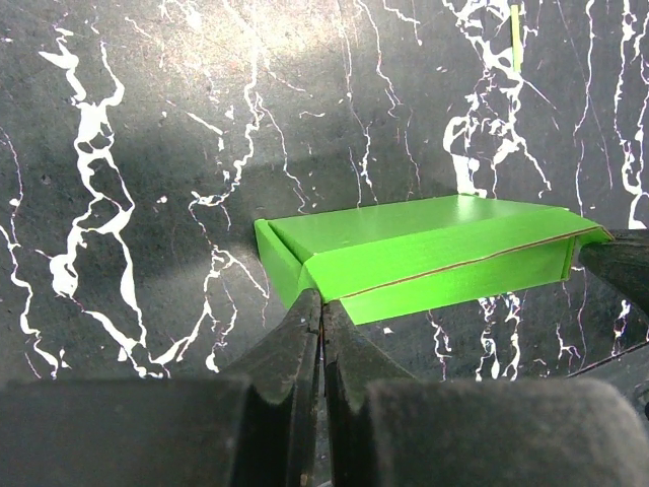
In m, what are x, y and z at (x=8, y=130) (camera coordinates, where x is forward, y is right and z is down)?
(0.182, -0.132, -0.047)

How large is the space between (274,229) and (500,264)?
103 mm

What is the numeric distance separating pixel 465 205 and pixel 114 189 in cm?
16.7

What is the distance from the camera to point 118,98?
19.2 centimetres

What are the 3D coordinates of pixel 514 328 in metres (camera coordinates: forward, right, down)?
(0.307, 0.135, 0.060)

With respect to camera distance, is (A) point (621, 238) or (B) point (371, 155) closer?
(A) point (621, 238)

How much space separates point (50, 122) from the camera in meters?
0.186

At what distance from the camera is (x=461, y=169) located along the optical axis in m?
0.258

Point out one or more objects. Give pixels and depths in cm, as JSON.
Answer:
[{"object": "paper box", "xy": [433, 254], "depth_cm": 15.7}]

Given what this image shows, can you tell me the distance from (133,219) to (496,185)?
8.16 inches

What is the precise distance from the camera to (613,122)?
0.286m

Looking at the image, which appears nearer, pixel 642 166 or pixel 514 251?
pixel 514 251

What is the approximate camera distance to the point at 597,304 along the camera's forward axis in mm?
330

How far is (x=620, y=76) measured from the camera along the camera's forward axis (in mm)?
278

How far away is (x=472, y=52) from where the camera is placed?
0.788ft

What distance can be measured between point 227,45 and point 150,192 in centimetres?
7.7

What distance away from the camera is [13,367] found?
20.8 centimetres

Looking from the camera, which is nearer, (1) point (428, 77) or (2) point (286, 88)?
(2) point (286, 88)
